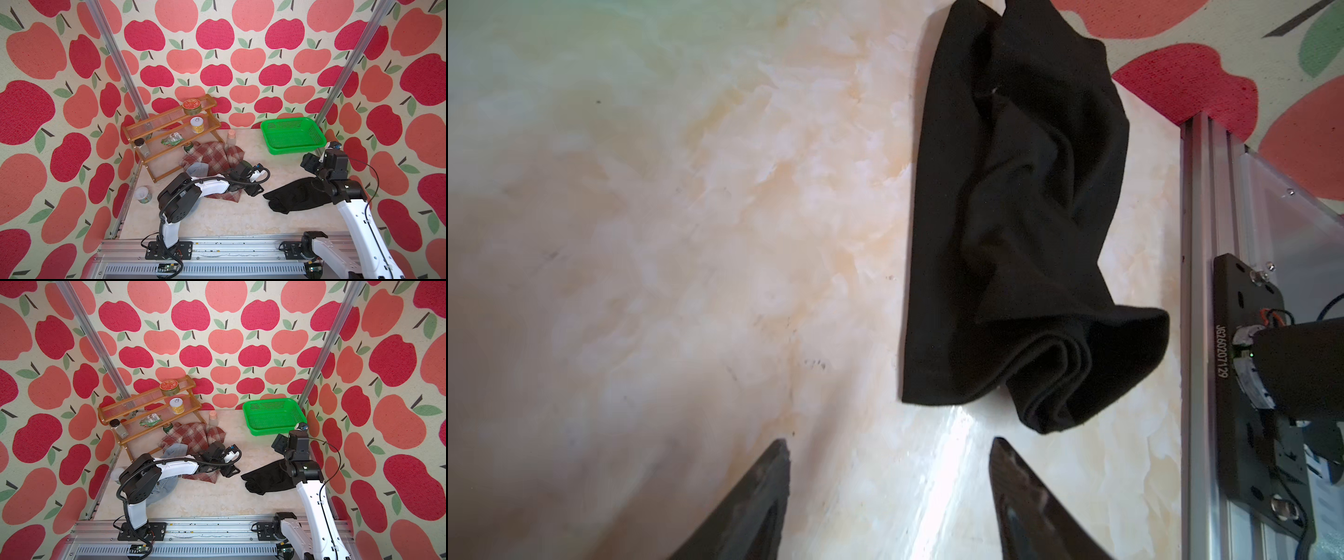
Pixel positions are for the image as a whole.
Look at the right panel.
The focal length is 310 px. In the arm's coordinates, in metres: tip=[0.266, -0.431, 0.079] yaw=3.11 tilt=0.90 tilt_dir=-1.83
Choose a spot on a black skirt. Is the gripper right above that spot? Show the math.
Black skirt: pixel (1021, 217)
Going straight down, the gripper lands at: (853, 438)
Gap right in the picture ≈ 0.099 m
Gap up in the picture ≈ 0.120 m
Picture right, in the arm's axes = (cos(yaw), sin(yaw)) = (cos(3.11), sin(3.11)) = (-1.000, 0.032)
Picture up, in the arm's axes = (-sin(yaw), cos(yaw)) = (-0.032, -1.000)
Move = gap right × picture right + gap up × picture up = 0.099 × (-1.000, 0.032) + 0.120 × (-0.032, -1.000) = (-0.103, -0.117) m
Goal = tip + move = (0.266, -0.431) + (-0.103, -0.117) = (0.163, -0.548) m
Distance to move = √((-0.103)² + (-0.117)²) = 0.156 m
Lined up (within 0.02 m)? 0.156 ≥ 0.02, so no
